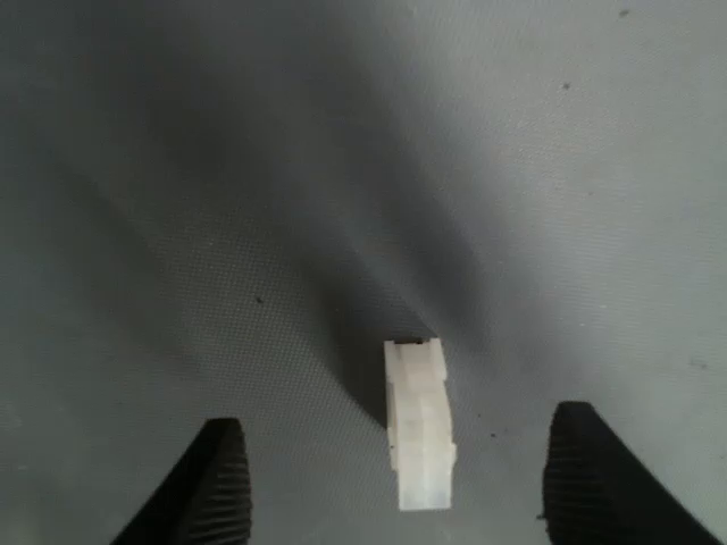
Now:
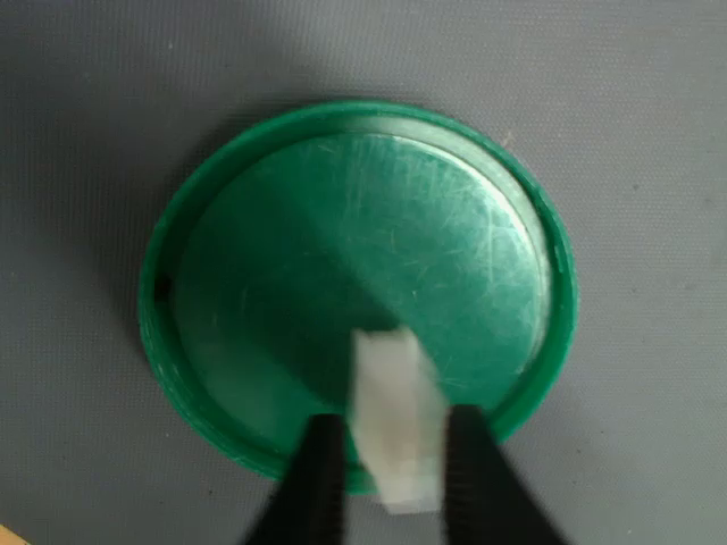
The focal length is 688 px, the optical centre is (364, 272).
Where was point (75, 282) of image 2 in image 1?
out of view
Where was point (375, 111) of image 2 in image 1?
out of view
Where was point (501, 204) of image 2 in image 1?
out of view
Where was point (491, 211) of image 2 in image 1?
out of view
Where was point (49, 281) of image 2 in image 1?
out of view
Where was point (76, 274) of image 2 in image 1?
out of view
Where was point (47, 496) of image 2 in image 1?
out of view
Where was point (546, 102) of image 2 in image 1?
out of view
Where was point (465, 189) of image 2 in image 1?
out of view
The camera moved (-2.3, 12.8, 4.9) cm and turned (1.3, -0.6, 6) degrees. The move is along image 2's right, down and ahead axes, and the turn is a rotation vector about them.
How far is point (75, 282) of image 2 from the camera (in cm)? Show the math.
In image 1: out of view, so can't triangulate
Depth by eye ≈ 14.0 cm
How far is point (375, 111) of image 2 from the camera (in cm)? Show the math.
In image 1: out of view, so can't triangulate
Depth by eye ≈ 12.4 cm
